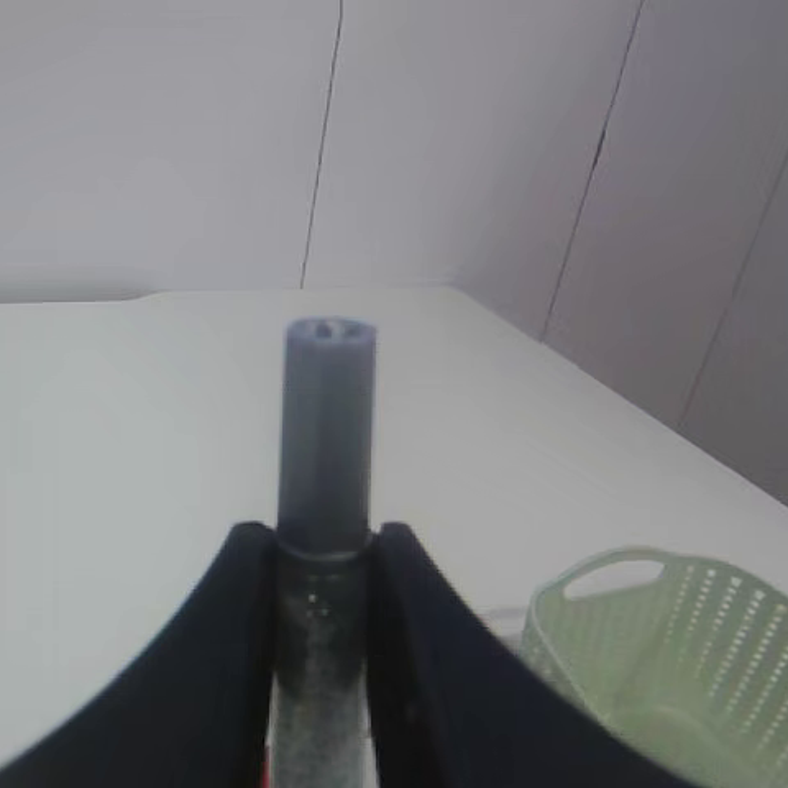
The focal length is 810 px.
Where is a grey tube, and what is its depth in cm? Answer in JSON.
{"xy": [329, 368], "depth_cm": 9.8}
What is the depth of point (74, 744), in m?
0.067
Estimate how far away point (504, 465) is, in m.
0.684
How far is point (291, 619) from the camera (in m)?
0.111
